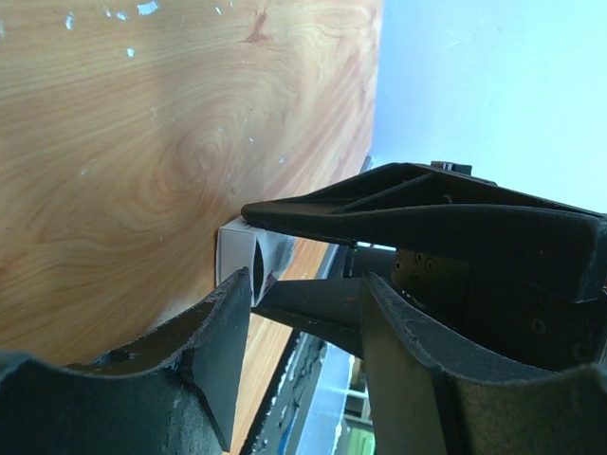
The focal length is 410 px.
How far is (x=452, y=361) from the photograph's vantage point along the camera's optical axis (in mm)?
72

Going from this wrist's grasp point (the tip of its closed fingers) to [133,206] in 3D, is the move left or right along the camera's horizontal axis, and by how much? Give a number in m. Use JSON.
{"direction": "left", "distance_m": 0.044}

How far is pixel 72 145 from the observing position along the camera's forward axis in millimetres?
83

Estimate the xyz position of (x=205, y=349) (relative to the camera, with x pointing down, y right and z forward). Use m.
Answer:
(0.024, -0.019, 0.080)

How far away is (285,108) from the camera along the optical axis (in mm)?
213

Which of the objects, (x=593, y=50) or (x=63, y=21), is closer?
(x=63, y=21)

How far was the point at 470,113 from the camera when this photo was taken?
2.231 feet

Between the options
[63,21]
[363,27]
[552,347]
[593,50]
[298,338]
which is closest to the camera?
[63,21]

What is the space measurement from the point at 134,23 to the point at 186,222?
0.191 feet

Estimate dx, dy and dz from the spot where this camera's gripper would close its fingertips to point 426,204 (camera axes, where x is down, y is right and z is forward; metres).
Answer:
(-0.028, 0.050, 0.020)

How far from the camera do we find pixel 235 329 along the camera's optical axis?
0.11 metres

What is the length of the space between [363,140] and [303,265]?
0.32m

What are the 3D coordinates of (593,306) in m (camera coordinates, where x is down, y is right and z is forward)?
(0.023, 0.082, 0.114)

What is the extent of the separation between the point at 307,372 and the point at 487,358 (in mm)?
325

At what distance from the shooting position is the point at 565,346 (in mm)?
122

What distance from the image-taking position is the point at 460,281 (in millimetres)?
162

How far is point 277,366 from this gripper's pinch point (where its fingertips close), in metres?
0.16

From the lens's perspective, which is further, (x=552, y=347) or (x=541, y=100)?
(x=541, y=100)

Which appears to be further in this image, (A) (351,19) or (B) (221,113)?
(A) (351,19)

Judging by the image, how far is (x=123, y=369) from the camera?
6.5 cm

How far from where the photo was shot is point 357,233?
144 mm

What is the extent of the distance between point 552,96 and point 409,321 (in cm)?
69.5

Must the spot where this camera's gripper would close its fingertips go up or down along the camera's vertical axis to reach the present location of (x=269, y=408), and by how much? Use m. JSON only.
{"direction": "down", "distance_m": 0.103}

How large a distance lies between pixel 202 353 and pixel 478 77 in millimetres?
701

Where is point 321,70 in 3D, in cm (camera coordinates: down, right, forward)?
(-10.7, 1.3, 27.9)

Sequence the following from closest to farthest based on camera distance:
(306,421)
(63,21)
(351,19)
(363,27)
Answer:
(63,21) → (351,19) → (306,421) → (363,27)

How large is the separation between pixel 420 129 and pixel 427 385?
69.9 cm
